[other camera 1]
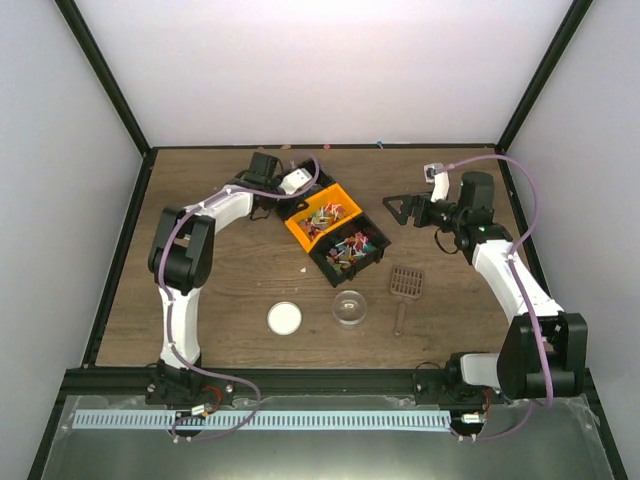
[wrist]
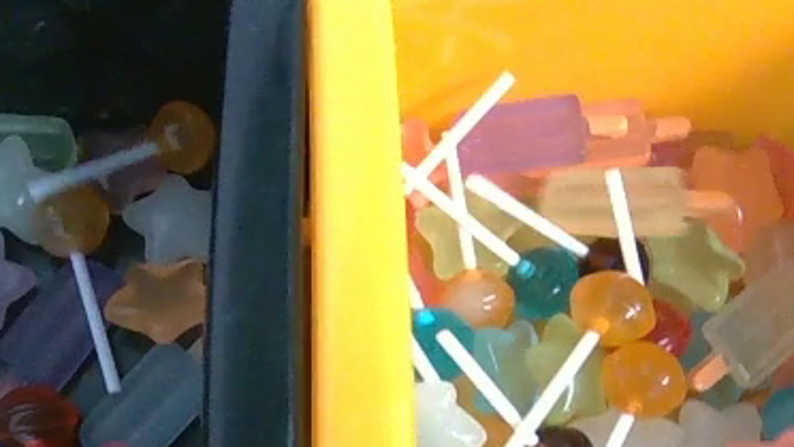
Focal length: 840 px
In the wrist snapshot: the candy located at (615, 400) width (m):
0.014
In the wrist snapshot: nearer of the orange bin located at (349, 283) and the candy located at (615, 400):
orange bin
